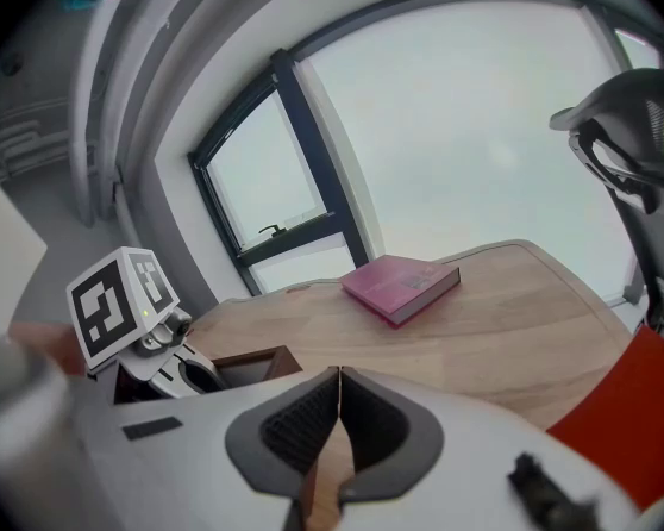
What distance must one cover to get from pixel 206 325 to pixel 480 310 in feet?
3.045

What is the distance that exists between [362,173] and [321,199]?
0.713ft

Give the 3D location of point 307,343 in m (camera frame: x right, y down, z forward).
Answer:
(-0.045, 0.141, 0.306)

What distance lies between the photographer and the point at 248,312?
2.005ft

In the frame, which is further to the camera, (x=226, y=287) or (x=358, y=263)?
(x=226, y=287)

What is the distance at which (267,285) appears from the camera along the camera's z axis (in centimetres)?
130.8

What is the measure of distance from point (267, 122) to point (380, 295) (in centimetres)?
105.1

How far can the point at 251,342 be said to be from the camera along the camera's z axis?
390mm

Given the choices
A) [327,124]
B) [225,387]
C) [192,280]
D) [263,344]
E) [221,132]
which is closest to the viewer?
[225,387]

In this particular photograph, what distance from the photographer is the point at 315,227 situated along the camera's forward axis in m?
0.887

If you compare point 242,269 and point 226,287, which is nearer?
point 226,287

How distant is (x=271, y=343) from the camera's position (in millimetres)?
351

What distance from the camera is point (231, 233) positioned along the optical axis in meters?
1.195

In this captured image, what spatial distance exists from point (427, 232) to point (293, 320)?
69.0cm

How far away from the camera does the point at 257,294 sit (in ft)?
4.322

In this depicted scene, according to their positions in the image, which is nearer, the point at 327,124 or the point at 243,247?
the point at 327,124

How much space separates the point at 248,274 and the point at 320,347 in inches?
46.25

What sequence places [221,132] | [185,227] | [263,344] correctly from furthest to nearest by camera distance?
[185,227], [221,132], [263,344]

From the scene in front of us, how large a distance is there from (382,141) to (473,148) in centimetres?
37.4

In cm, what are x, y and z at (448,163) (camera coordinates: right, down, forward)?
(46.5, -42.4, 60.4)

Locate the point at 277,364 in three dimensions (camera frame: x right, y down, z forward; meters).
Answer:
(-0.047, 0.084, 0.136)

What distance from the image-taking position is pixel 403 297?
26.4 cm

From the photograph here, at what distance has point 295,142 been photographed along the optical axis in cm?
79.6
